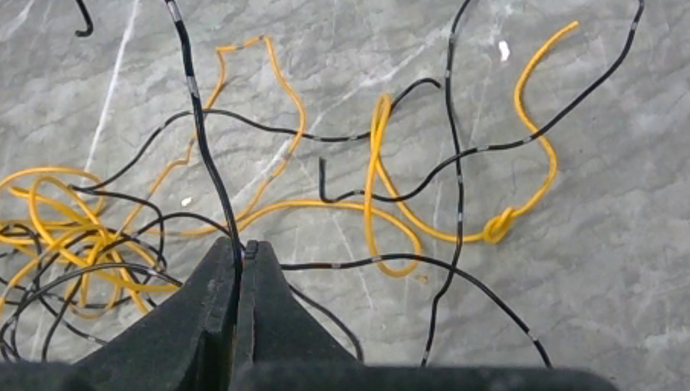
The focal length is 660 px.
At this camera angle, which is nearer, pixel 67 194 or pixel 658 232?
pixel 658 232

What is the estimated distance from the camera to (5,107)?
28.1cm

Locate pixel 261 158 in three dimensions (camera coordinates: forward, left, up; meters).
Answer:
(0.251, 0.032, 0.014)

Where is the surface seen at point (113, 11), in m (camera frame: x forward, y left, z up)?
(0.280, 0.102, 0.081)

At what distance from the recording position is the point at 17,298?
0.846ft

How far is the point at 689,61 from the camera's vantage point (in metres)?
0.229

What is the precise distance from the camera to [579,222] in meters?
0.224

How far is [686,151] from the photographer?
0.223m

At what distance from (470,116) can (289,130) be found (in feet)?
0.211

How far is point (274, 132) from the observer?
252 mm

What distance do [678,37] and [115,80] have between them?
212 mm

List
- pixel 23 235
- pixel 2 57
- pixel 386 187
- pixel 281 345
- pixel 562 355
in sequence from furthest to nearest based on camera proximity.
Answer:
pixel 2 57, pixel 23 235, pixel 386 187, pixel 562 355, pixel 281 345

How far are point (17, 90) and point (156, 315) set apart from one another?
0.753 ft

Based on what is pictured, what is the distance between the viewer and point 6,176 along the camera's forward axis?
272 millimetres

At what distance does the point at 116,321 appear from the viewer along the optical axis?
9.74 inches

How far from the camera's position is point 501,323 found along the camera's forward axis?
22.2cm

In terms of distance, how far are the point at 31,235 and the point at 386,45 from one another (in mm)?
161

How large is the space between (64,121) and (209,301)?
203mm

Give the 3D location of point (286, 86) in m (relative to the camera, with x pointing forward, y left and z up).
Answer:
(0.255, 0.023, 0.042)

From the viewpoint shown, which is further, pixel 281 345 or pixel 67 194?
pixel 67 194

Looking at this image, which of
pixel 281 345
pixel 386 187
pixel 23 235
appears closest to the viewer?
pixel 281 345

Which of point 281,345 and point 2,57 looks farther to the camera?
point 2,57

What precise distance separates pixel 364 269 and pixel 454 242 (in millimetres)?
32
